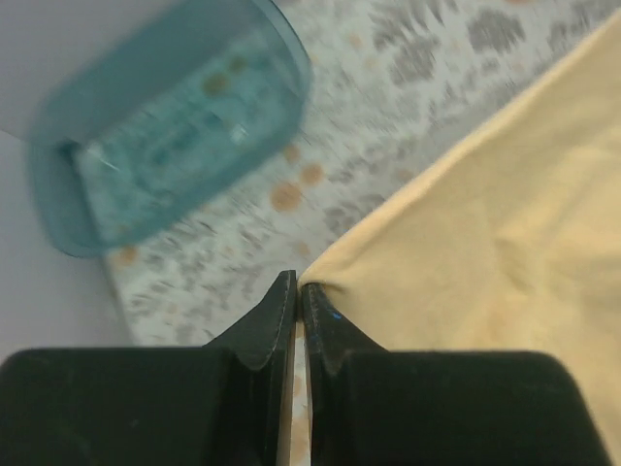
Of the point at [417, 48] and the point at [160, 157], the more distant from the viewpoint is the point at [160, 157].
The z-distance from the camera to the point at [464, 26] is 43.8 cm.
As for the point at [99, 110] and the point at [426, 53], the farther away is the point at [99, 110].
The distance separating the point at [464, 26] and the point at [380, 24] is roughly 9.8 cm.
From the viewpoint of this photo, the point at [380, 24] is 47.0 cm away.
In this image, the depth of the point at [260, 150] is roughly 47.4 cm.
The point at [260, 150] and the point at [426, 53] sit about 22.7 cm from each other.
